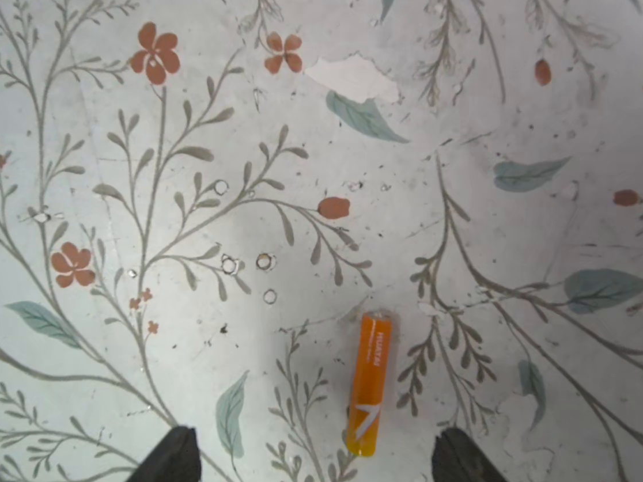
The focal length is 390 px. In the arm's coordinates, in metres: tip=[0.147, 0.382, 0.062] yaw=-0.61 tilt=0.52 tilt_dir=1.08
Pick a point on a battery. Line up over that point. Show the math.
Battery: pixel (369, 379)
Spot straight below the gripper: (321, 387)
Error right in the image ≈ 0.016 m
Error up in the image ≈ 0.006 m
Image right, in the arm's axes = (cos(yaw), sin(yaw)) = (cos(-0.61), sin(-0.61)) = (0.820, -0.573)
Image up, in the arm's axes = (-sin(yaw), cos(yaw)) = (0.573, 0.820)
Move = error right × image right + error up × image up = 0.016 × (0.820, -0.573) + 0.006 × (0.573, 0.820) = (0.017, -0.004) m
New position = tip + move = (0.147, 0.382) + (0.017, -0.004) = (0.164, 0.378) m
Length of the move = √(0.017² + (-0.004)²) = 0.017 m
Already lined up (within 0.02 m)? 0.017 < 0.02, so yes
